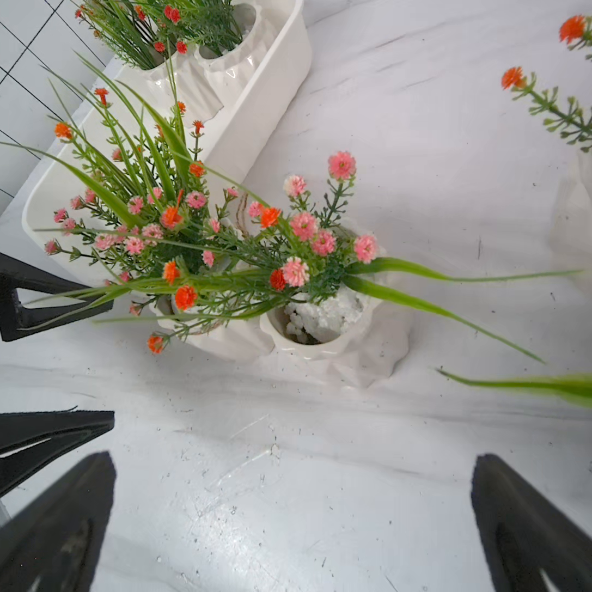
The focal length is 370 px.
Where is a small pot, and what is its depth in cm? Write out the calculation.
Pixel: (231, 68)
Edges: (208, 82), (269, 21)
Apparent size = sqrt((269 - 208)^2 + (82 - 21)^2) = 86 px
Actual size: about 8.4 cm
Depth = focal length * actual size / apparent size = 370 * 8.4 / 86 = 36.1 cm
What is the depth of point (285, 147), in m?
0.392
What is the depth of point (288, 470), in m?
0.256
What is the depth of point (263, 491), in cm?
25.8
